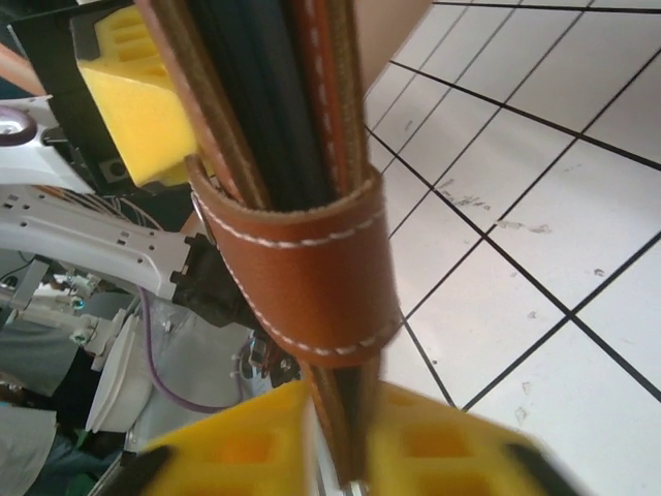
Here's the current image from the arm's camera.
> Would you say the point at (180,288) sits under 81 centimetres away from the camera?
yep
